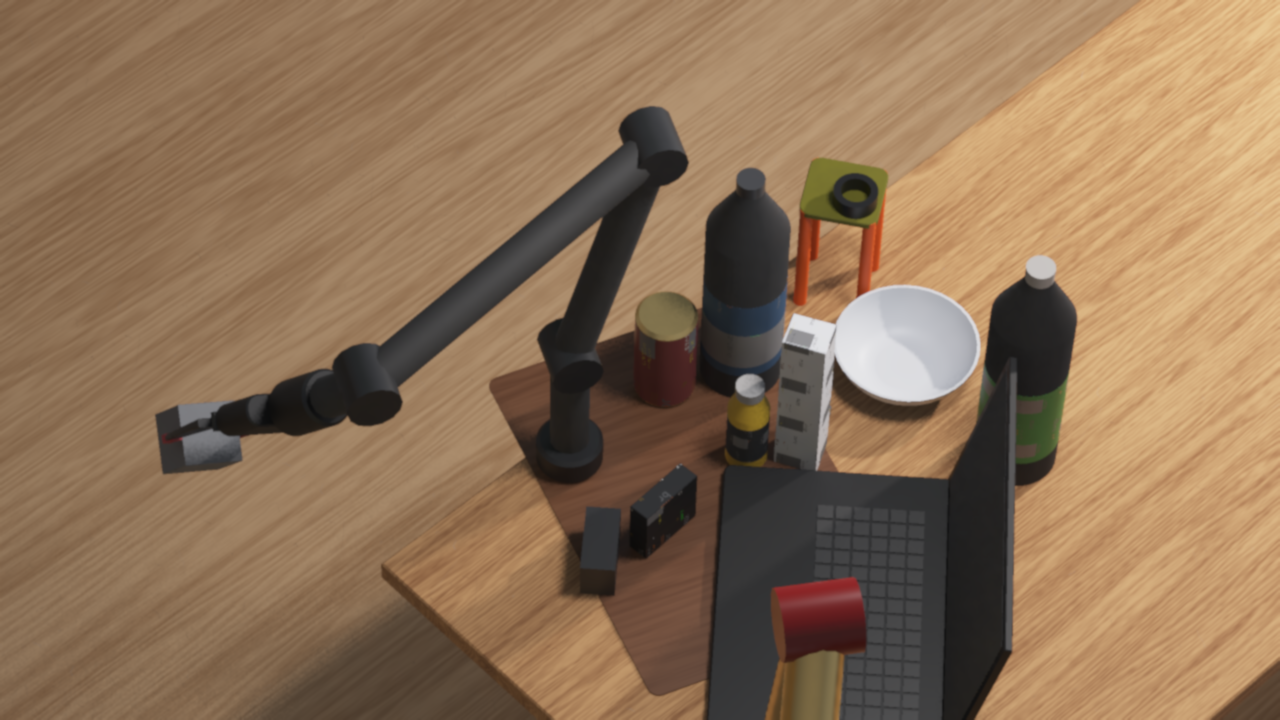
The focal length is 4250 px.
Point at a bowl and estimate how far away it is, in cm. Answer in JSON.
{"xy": [906, 344], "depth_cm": 456.8}
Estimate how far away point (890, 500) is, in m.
4.429
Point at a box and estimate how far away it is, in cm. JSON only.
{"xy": [804, 392], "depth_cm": 436.2}
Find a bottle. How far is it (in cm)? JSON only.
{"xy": [748, 423], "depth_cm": 439.9}
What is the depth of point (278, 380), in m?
5.317
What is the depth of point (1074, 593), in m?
4.378
